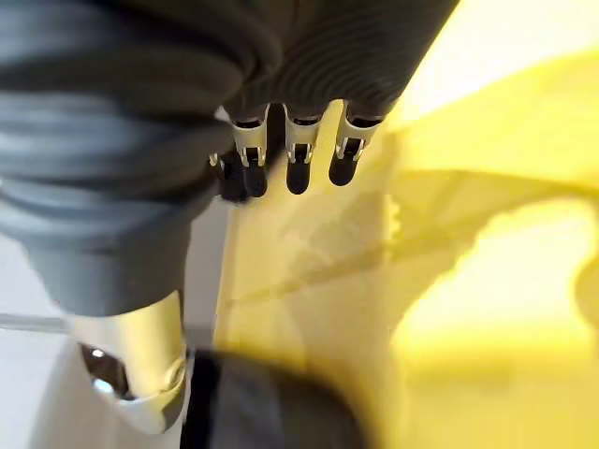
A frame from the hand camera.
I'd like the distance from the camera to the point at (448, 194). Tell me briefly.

Estimated at 209 mm.

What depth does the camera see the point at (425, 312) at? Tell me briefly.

Around 207 mm.

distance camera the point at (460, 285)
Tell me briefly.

191 mm or so.

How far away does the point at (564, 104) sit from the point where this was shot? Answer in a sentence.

The point at (564, 104) sits about 162 mm away.

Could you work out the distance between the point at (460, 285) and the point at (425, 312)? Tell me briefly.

Straight line: 31 mm.

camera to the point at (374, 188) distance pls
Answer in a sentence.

The camera is 265 mm from the point at (374, 188).

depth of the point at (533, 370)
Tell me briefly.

Close to 152 mm.

